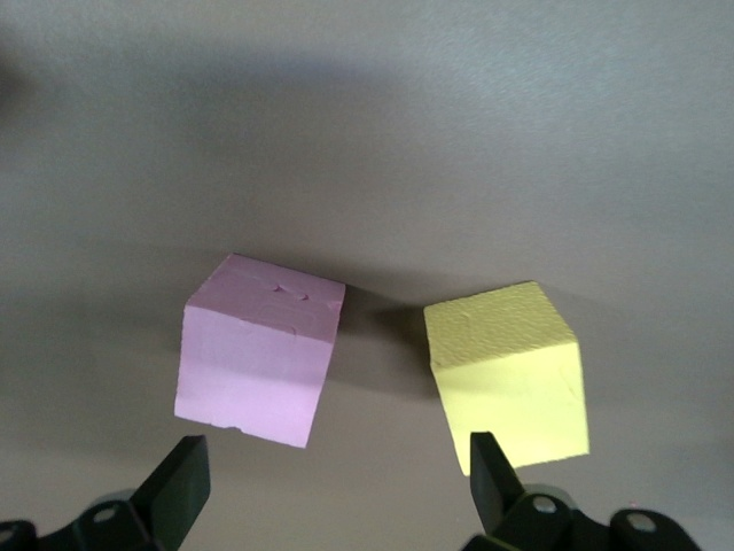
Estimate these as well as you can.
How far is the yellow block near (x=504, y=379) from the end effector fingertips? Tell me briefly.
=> It's 7 cm.
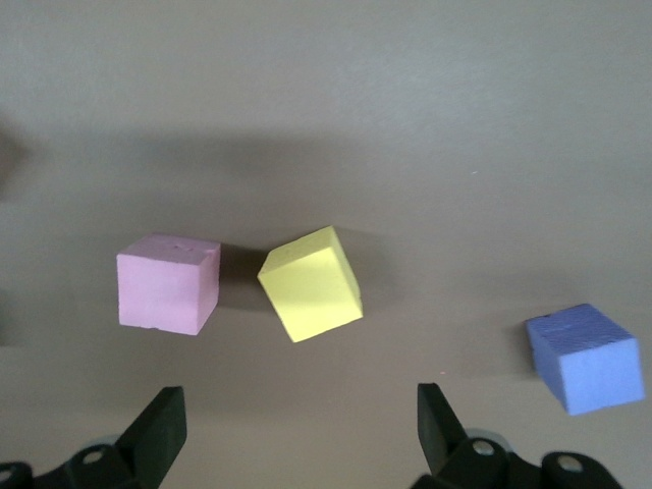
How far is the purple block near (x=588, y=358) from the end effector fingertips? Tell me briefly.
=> It's 25 cm.
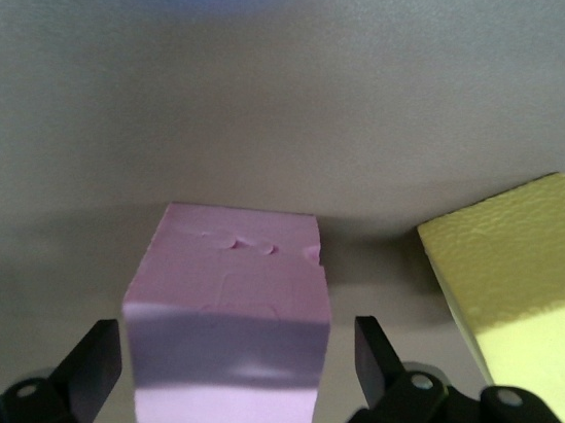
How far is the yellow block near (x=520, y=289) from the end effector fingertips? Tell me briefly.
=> It's 10 cm.
